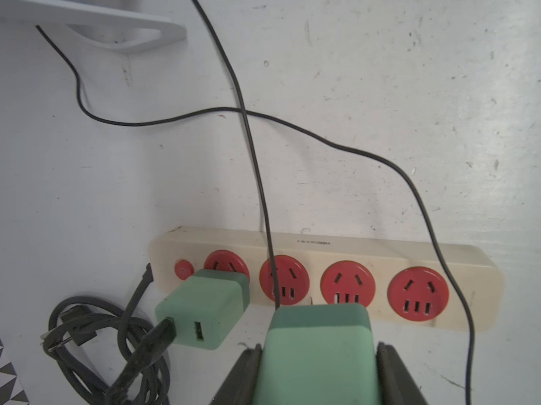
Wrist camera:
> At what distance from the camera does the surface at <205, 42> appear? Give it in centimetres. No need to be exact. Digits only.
18
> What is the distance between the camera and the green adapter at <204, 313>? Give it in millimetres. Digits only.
139
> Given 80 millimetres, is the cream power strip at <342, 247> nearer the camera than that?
No.
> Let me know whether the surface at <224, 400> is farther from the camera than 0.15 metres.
No.
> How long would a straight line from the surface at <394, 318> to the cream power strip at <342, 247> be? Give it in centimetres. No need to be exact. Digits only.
5
